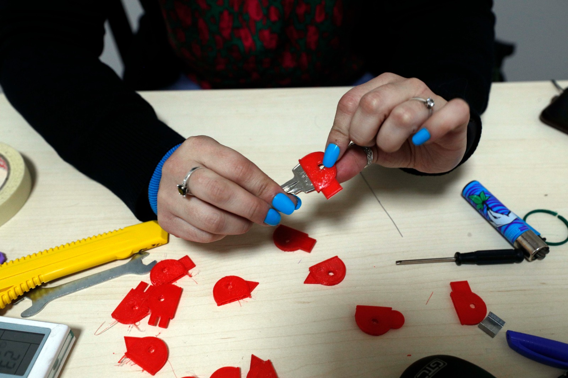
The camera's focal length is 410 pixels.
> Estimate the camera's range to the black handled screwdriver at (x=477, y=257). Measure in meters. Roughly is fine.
About 0.35 meters.
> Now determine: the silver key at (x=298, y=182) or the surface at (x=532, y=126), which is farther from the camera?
The surface at (x=532, y=126).
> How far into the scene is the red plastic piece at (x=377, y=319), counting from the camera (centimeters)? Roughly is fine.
About 32 centimeters.
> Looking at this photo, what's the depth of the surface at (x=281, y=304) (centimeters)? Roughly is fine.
About 33 centimeters.
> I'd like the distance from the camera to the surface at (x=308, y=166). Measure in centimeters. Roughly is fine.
About 35 centimeters.
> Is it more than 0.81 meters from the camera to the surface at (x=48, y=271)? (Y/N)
N.
